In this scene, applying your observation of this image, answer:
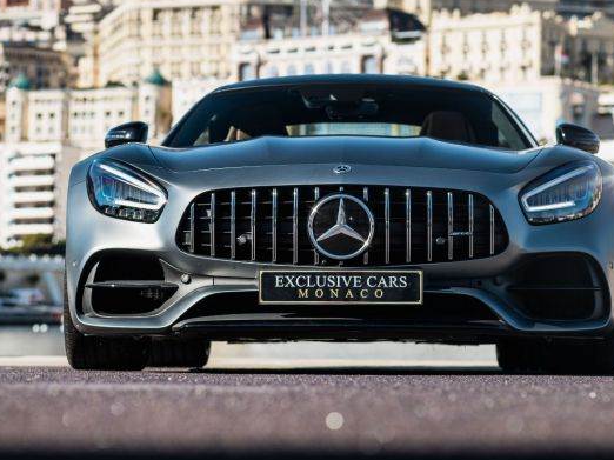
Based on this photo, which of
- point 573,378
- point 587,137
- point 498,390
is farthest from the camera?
point 587,137

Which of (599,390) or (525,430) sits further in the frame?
(599,390)

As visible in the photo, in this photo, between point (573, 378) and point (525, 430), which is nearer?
point (525, 430)

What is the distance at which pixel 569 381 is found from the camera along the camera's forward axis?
537 centimetres

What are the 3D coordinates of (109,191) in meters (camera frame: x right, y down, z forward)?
(-0.69, -0.14, 6.58)

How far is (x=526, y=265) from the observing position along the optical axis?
20.8 ft

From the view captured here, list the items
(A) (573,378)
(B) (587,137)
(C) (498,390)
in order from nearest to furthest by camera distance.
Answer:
(C) (498,390) → (A) (573,378) → (B) (587,137)

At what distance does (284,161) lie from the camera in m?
6.42

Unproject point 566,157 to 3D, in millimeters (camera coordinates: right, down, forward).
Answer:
(919, -258, 6678)

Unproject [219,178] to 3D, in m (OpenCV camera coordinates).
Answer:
(-0.30, -0.18, 6.45)

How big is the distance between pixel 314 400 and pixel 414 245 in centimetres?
259

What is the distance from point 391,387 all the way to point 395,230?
1953mm

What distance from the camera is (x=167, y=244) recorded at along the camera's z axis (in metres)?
6.38

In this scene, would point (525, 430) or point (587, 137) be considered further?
point (587, 137)

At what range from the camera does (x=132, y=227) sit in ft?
21.2

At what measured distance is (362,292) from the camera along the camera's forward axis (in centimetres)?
625

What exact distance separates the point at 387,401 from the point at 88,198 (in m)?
3.08

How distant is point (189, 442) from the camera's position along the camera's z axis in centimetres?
309

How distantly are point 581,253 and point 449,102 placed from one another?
64.8 inches

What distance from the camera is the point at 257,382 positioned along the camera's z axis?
15.4 ft

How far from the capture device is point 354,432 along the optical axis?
10.7 feet

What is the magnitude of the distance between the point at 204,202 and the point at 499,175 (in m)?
1.01

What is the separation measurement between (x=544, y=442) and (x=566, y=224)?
11.1ft
